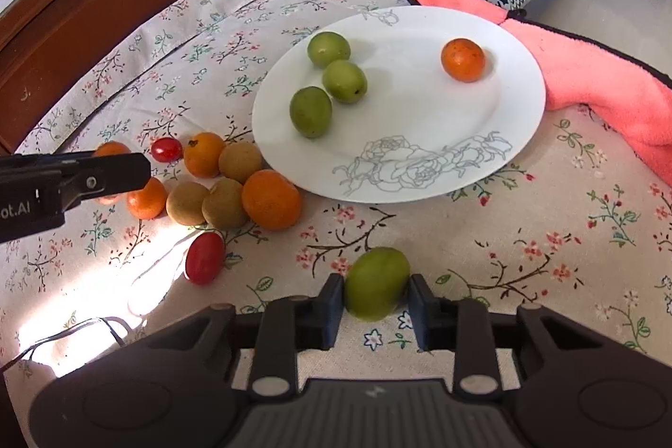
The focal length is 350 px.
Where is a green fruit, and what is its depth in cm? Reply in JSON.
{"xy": [376, 283], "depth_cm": 13.2}
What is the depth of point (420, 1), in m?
0.29
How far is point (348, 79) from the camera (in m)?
0.22
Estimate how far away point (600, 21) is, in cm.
86.9
